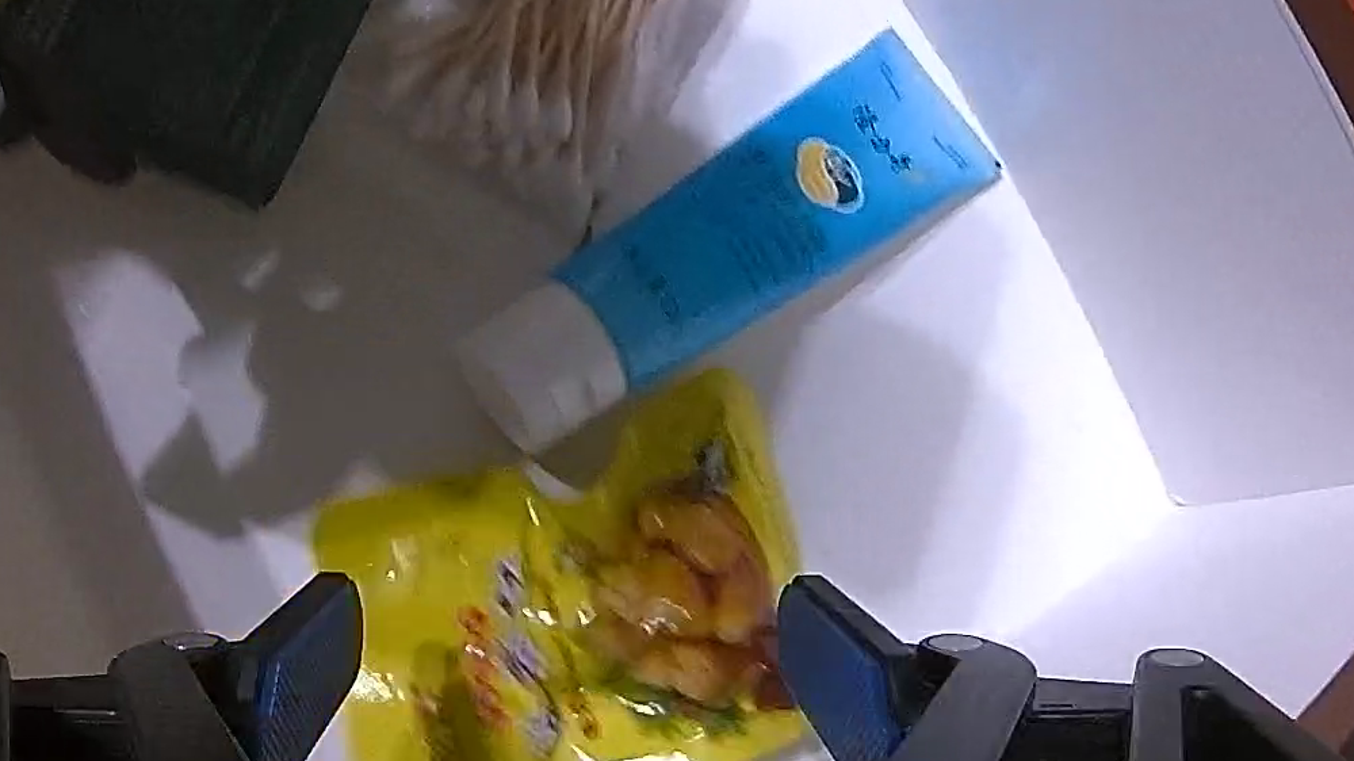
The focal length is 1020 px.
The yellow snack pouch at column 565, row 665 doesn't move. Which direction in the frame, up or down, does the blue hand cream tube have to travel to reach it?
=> down
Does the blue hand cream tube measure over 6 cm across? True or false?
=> false
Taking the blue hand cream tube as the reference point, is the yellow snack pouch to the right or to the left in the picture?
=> left
